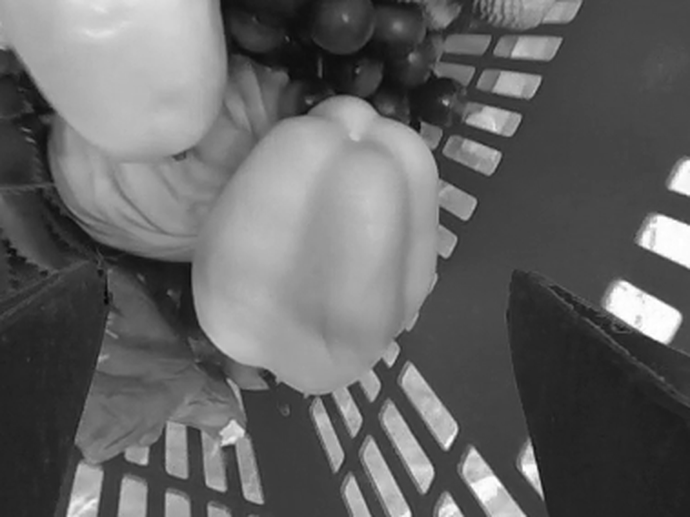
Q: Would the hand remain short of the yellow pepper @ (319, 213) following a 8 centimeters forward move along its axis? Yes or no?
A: no
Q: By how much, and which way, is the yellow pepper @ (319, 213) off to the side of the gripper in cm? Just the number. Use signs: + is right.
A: 0.1
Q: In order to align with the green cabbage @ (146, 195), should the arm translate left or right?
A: left
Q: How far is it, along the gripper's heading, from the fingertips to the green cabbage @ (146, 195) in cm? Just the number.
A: 7.0
